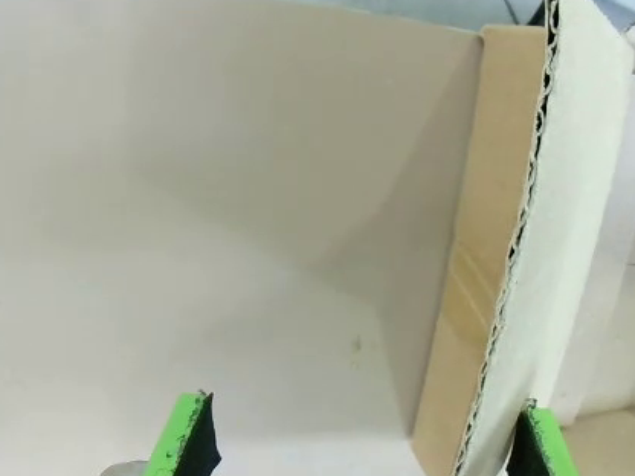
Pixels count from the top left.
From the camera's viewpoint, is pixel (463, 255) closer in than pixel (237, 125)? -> no
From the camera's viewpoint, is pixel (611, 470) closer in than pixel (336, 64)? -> no
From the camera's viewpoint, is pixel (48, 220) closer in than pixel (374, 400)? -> yes
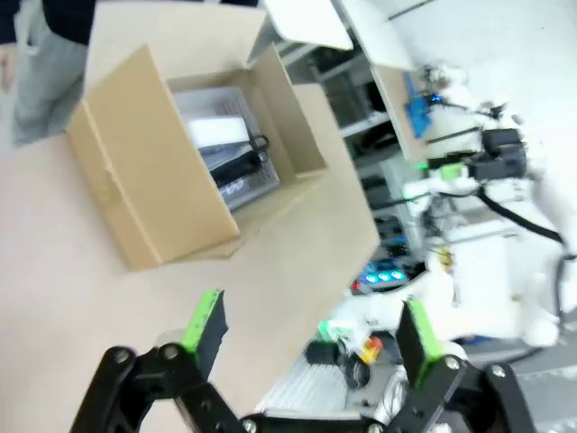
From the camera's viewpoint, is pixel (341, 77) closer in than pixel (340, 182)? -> no
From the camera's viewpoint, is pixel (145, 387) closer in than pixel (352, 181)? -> yes
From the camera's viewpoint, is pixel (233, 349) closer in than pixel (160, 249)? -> no
